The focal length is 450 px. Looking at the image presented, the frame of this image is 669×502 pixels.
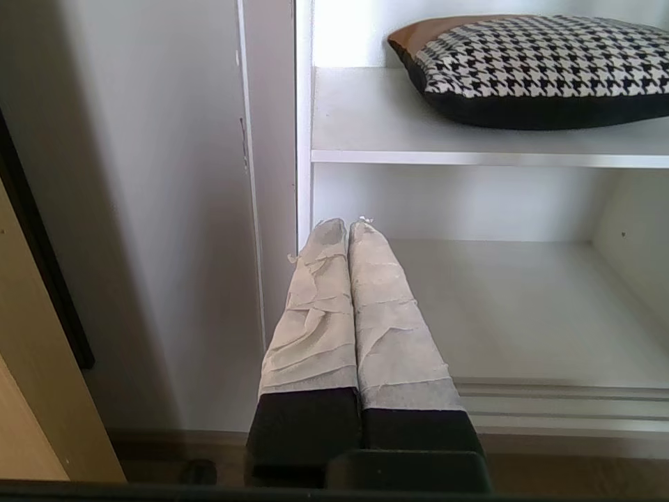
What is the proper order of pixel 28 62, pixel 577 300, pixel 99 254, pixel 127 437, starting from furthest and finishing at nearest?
pixel 577 300 → pixel 127 437 → pixel 99 254 → pixel 28 62

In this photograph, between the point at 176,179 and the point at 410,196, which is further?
the point at 410,196

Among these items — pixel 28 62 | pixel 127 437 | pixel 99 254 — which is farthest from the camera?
pixel 127 437

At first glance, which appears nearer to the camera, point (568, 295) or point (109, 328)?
point (109, 328)

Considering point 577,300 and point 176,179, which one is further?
point 577,300

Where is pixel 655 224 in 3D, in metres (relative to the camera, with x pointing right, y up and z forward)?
(0.691, 0.058, 1.032)

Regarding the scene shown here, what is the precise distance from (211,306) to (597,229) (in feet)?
3.541

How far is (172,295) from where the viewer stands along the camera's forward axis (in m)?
0.572

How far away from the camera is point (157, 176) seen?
1.515 ft

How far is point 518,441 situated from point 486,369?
0.460 feet

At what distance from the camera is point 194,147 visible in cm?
44.7

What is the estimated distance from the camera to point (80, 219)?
491mm

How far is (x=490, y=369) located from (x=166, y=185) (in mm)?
711

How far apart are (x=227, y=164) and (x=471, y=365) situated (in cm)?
66.3

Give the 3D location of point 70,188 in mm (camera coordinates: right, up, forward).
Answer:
(-279, 66, 461)

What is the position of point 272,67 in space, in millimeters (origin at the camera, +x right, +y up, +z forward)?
(-56, 165, 408)

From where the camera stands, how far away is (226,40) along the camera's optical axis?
1.288 feet

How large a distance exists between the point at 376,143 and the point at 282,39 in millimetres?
262

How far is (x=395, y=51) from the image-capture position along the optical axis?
0.926m

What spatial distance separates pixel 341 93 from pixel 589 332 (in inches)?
28.08

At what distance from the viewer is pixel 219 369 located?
666mm

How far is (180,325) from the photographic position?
1.993 ft

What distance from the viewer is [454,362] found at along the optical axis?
0.914 m
